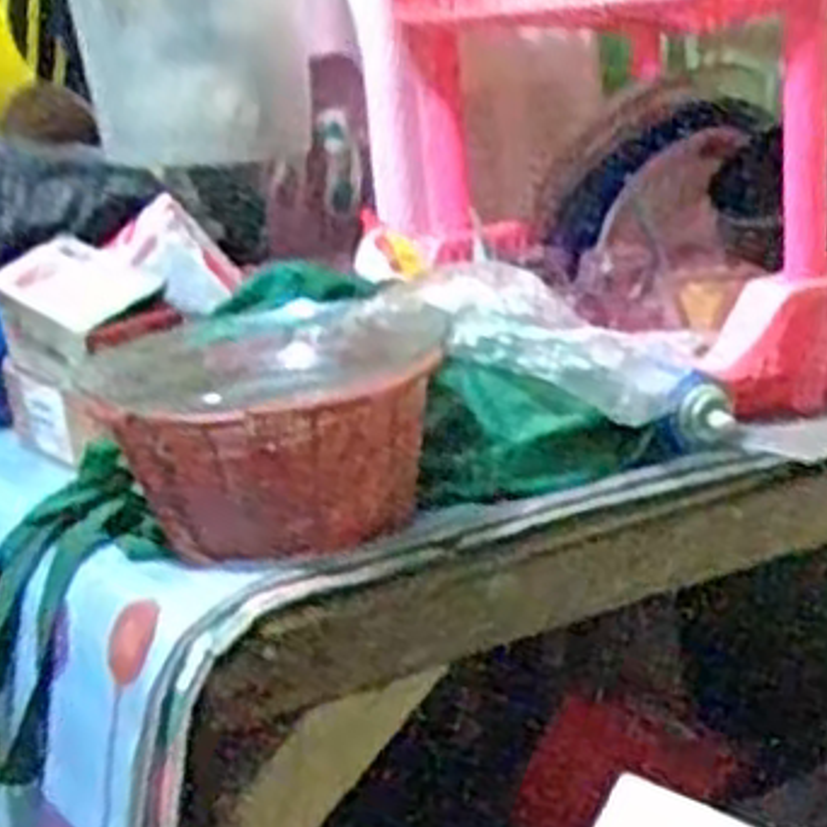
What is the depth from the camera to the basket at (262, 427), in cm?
85.8
